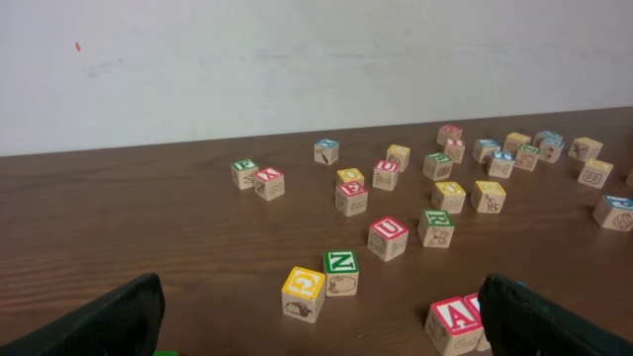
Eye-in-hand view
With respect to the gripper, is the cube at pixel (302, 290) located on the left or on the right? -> left
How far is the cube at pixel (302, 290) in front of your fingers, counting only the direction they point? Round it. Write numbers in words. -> five inches
